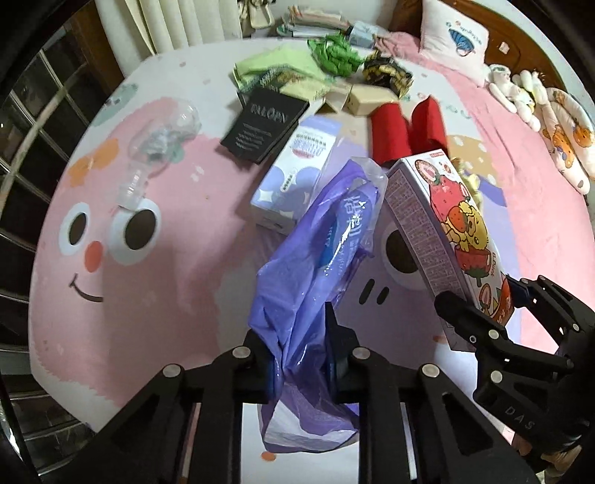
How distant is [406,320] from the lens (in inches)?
6.71

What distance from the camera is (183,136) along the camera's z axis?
21.5cm

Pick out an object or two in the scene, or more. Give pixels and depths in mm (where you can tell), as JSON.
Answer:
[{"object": "lavender carton", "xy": [294, 175], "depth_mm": 162}, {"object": "cartoon bedspread", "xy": [148, 260], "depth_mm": 175}, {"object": "crumpled purple plastic bag", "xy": [323, 241], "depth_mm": 87}, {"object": "clear plastic bottle", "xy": [163, 137]}, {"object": "black booklet", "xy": [266, 126], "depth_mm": 180}]

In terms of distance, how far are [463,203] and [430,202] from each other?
31mm

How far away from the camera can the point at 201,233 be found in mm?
184

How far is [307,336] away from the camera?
86 mm

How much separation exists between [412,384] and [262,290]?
0.211ft

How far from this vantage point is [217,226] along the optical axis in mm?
186

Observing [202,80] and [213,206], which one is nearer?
[213,206]

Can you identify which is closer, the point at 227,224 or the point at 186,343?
the point at 186,343

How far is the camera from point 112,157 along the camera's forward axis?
0.207 meters

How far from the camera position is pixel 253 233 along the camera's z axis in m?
0.186

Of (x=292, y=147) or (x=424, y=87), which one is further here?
(x=424, y=87)

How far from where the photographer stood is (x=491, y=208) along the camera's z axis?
209 millimetres

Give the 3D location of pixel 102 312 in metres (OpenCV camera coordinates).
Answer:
(-0.188, 0.059, 0.158)

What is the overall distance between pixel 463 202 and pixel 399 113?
0.147 metres

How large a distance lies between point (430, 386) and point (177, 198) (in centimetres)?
22.6

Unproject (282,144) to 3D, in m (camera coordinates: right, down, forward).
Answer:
(-0.012, -0.093, 0.185)
